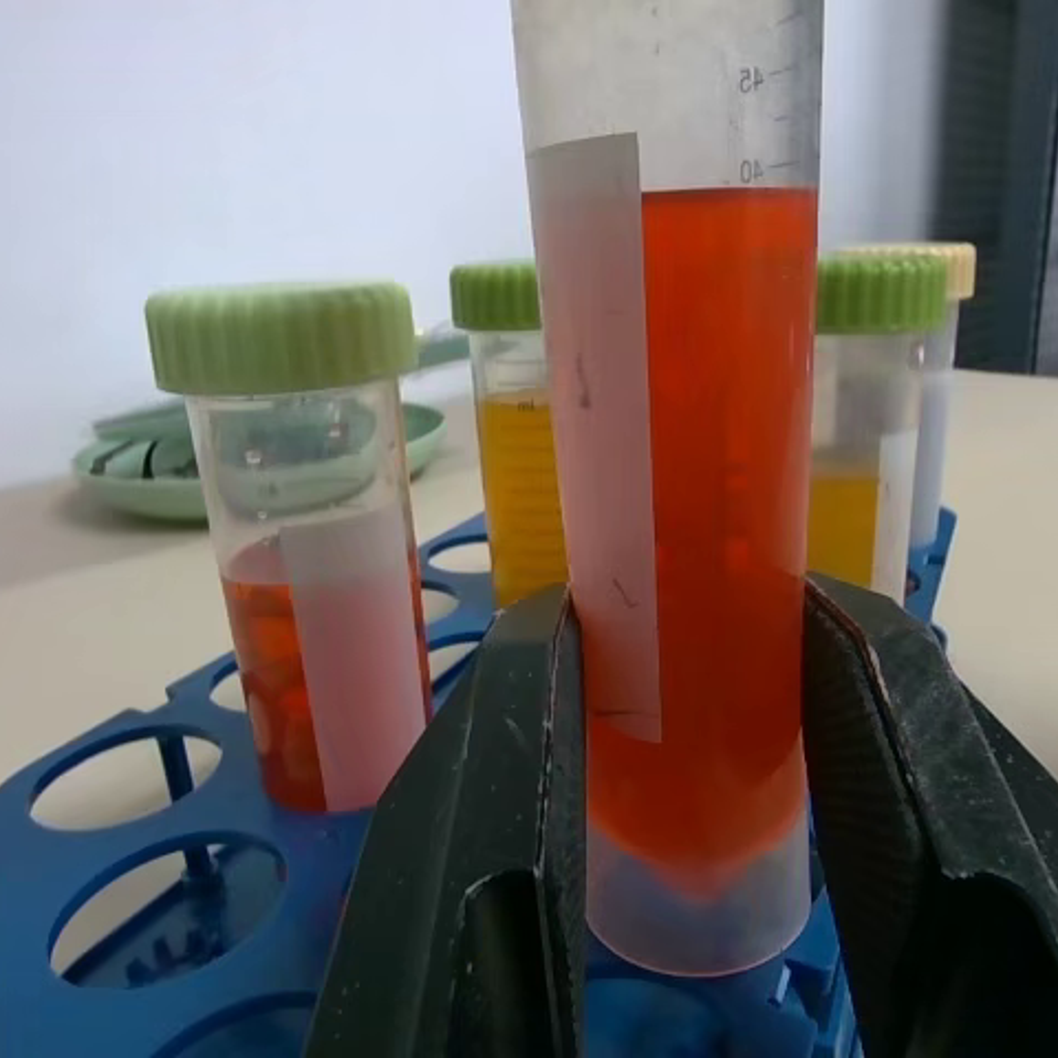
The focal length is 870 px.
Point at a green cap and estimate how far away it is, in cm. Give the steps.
Position in the image: (270, 340)
Edge pixels: (150, 347), (412, 330)
Size in the image = sqrt((412 - 150)^2 + (347 - 330)^2) = 263 px
Real size ≈ 3.3 cm
Distance = focal length * real size / size in the image = 870 * 3.3 / 263 = 10.9 cm
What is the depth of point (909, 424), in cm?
15.4
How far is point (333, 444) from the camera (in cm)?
11.4
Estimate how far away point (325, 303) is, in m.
0.108
